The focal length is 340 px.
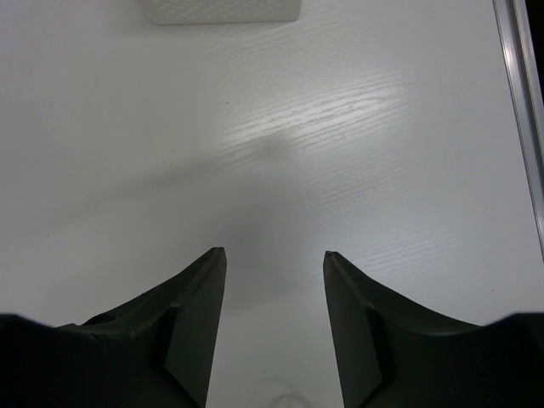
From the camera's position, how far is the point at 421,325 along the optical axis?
0.215 feet

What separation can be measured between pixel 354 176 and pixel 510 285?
0.608 feet

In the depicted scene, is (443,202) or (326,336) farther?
(326,336)

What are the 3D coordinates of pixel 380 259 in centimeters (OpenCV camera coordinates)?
(9.4, 4.8, 30.8)

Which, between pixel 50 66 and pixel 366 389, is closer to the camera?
pixel 366 389

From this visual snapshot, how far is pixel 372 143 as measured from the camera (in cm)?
28.9

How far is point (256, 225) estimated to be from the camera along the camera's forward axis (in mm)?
301

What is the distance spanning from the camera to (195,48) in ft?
0.896

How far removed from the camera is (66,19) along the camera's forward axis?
10.53 inches

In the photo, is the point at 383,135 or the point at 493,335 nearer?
the point at 493,335

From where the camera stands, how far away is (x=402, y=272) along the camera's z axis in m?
0.311

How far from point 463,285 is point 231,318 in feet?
0.730

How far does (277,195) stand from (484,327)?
259 mm

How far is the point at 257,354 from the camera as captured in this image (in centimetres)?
32.5

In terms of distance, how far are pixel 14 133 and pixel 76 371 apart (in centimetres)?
32.2

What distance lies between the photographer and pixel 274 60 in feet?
0.904

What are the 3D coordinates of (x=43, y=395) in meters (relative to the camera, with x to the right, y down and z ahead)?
(-0.028, 0.022, 0.039)

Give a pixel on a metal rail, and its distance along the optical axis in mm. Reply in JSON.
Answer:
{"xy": [518, 85], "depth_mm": 283}
